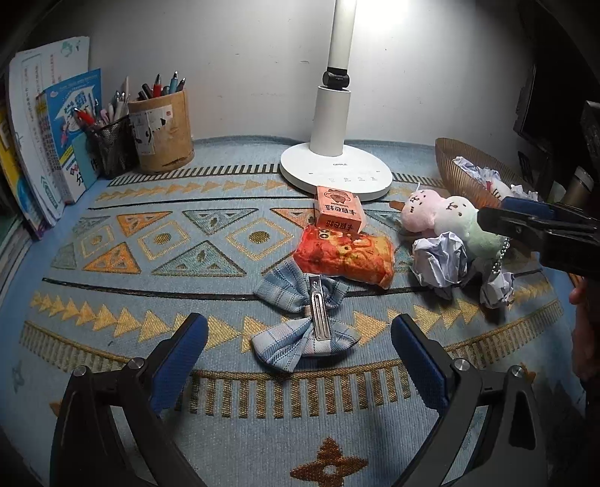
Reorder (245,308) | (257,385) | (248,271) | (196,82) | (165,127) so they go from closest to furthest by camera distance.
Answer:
(257,385) → (245,308) → (248,271) → (165,127) → (196,82)

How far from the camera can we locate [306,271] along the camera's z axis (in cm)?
18.3

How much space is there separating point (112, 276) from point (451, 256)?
30.0cm

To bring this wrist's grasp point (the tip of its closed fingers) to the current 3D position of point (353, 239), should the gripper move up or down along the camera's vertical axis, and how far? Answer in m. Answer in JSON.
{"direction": "up", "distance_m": 0.044}

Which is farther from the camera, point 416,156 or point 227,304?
point 416,156

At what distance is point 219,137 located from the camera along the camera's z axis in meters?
0.359

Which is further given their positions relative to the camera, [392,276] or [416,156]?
[416,156]

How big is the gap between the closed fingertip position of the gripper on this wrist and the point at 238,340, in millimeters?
51

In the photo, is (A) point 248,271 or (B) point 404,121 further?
(B) point 404,121

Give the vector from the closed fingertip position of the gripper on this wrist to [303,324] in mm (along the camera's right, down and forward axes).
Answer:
(4, 14, 15)

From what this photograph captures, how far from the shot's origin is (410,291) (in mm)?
183

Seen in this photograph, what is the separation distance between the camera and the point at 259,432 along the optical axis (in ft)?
0.342

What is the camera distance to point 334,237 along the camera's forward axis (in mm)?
190

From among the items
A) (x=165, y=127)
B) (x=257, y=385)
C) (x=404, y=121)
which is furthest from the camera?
(x=404, y=121)

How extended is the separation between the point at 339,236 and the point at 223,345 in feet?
0.407

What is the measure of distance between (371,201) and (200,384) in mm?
262

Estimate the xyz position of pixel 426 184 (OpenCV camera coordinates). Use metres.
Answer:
(0.214, -0.110, 0.329)

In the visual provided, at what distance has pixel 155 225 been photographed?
22.0cm

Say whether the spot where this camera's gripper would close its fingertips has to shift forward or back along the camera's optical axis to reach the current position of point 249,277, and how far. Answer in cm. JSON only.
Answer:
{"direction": "forward", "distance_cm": 5.4}

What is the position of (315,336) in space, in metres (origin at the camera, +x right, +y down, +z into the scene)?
(0.011, 0.054, 0.137)

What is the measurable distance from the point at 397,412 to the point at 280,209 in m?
0.218

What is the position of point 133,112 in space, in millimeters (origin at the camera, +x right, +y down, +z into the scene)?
(-233, -196, 220)

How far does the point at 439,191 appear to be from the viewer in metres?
0.319

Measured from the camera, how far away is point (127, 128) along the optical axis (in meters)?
0.272

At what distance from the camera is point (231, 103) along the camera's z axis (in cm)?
31.7

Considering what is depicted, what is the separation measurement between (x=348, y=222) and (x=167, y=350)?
0.180 metres

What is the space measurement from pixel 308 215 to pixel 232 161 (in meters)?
0.169
